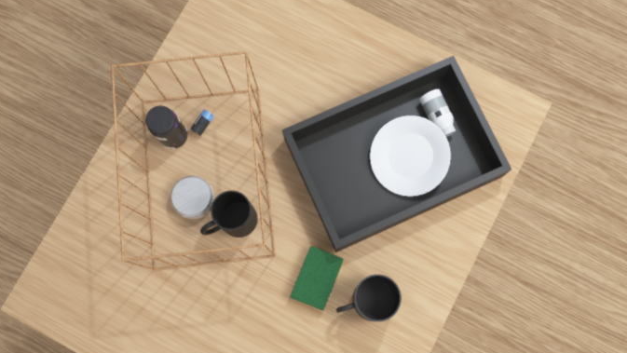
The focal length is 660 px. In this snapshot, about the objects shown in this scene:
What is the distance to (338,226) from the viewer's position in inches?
53.03

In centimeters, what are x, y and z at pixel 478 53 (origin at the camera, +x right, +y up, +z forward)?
(58.2, 43.4, 233.4)

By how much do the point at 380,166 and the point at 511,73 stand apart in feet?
3.796

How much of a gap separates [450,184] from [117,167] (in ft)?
2.143

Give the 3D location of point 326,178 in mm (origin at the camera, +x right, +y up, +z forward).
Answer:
(27, -4, 1369)

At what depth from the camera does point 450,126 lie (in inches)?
53.06

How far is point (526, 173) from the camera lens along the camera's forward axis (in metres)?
2.238

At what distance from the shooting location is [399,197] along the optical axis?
1356 mm

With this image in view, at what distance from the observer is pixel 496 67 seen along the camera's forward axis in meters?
2.322

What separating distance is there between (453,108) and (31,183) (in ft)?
5.052

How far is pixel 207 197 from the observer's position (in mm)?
1334

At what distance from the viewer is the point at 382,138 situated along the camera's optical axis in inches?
53.34

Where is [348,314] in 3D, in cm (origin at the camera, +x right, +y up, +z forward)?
(7.1, -27.5, 131.2)

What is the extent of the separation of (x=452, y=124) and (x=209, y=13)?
1.889 feet

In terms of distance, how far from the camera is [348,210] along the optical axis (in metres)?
1.353

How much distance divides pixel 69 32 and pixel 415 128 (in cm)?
155.2

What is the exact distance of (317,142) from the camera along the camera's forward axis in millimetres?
1385

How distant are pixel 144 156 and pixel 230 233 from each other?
263 millimetres
